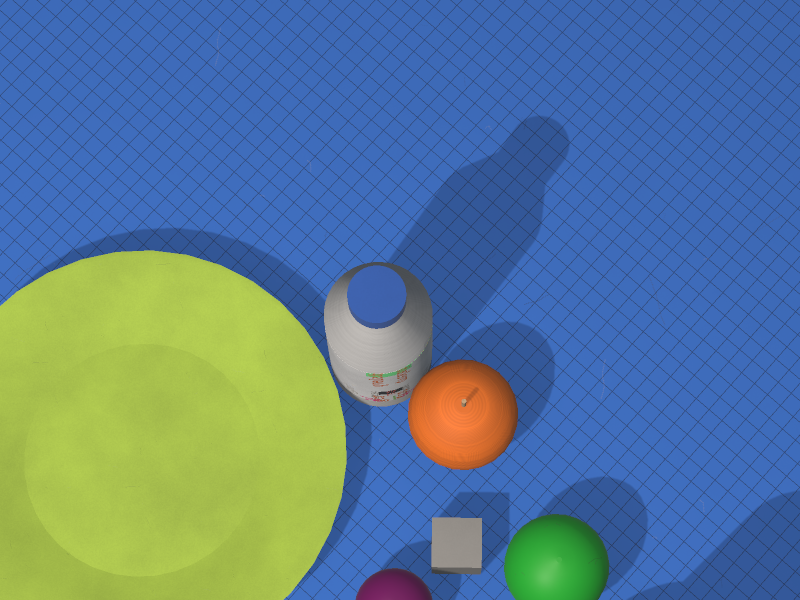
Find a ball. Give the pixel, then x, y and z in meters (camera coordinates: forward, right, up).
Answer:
[556, 560], at (1.384, 0.083, -0.138)

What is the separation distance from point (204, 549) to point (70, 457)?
91 mm

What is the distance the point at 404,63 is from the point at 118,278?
20.8 cm

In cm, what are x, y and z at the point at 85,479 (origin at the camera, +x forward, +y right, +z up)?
(145.0, -17.4, -9.9)

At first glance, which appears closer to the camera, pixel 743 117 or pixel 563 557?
pixel 563 557

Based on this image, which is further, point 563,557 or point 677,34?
point 677,34

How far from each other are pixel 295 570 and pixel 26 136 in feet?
0.981

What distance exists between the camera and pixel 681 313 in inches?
57.99

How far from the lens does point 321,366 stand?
1.442 meters

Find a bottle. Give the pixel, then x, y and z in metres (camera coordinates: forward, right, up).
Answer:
(379, 333), at (1.340, -0.010, -0.017)

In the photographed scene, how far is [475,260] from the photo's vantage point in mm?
1481

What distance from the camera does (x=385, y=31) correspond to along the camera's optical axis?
151.3 centimetres

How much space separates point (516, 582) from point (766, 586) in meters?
0.145

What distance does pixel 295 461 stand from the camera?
4.736 ft

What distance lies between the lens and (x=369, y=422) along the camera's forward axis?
1.460 metres

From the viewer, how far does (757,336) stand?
1470 millimetres

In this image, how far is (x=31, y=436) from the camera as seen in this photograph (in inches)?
57.31

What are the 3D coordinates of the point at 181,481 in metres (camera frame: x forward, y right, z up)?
(1.449, -0.121, -0.100)
